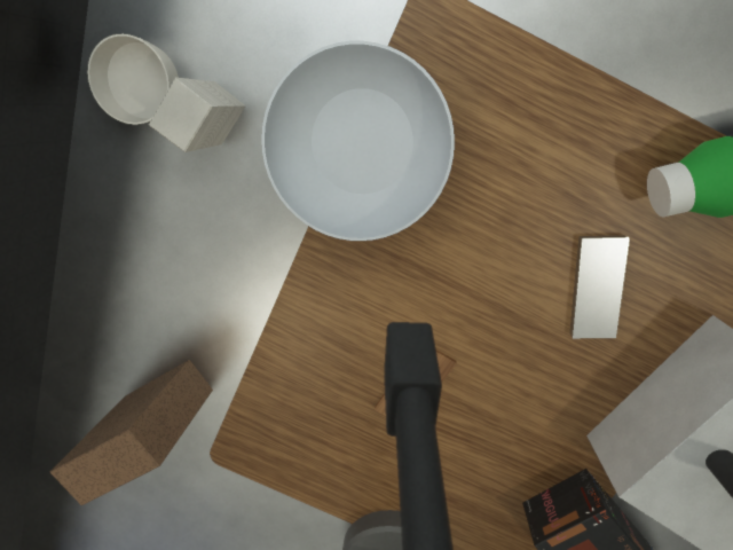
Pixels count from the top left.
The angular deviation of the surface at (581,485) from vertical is 0°.
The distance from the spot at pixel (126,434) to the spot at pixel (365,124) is 0.249 m.
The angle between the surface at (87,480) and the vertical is 90°.
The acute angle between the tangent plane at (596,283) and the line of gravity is 90°.
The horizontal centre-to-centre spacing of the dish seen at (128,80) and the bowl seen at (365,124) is 0.150 m.
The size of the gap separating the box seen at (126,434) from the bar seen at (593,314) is 0.281 m.
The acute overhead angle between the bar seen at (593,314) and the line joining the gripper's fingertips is 85°.
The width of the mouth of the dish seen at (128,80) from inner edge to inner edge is 0.050 m.
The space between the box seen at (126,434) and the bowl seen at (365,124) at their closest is 0.163 m.
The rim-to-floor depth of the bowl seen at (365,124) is 0.033 m.
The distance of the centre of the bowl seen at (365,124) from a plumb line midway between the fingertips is 0.036 m.
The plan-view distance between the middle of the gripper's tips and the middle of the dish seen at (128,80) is 0.143 m.
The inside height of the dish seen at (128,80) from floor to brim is 0.017 m.
